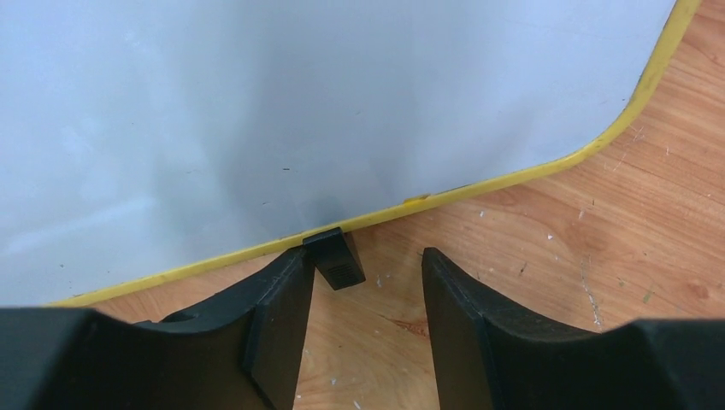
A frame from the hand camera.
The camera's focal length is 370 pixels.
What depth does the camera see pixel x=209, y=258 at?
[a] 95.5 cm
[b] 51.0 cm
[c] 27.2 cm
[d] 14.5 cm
d

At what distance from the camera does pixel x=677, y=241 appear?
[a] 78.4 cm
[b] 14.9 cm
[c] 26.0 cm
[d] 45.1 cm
b

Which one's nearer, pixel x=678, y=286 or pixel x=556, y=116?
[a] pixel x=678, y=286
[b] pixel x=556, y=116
b

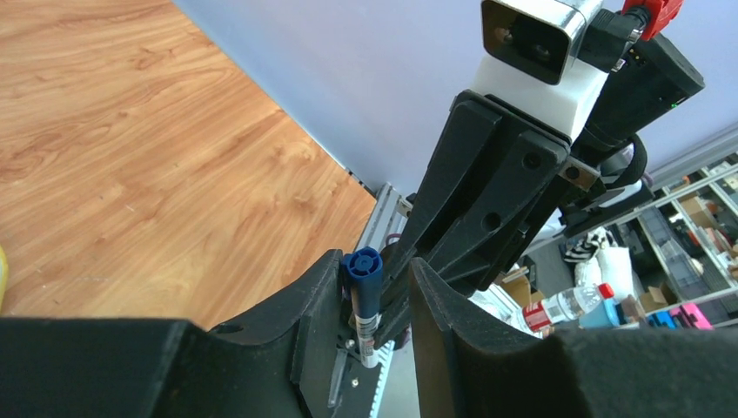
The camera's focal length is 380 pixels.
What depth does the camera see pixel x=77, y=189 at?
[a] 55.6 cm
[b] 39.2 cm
b

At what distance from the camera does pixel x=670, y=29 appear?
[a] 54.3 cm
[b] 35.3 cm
a

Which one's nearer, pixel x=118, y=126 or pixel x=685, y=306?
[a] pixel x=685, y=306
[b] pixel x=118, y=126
b

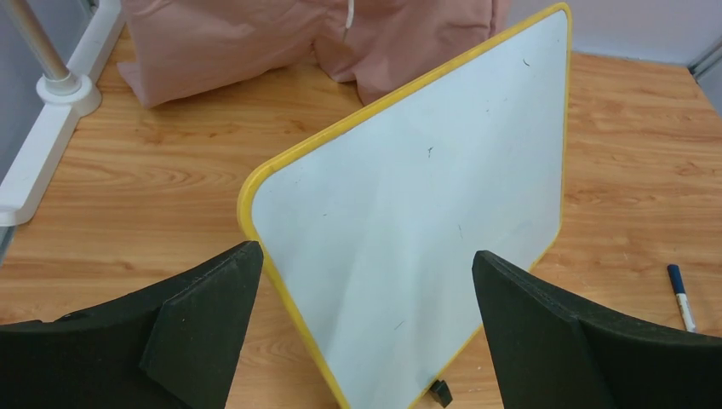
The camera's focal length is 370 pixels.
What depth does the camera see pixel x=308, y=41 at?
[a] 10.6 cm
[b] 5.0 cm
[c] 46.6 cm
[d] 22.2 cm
c

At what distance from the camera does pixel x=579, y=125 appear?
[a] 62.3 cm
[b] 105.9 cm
a

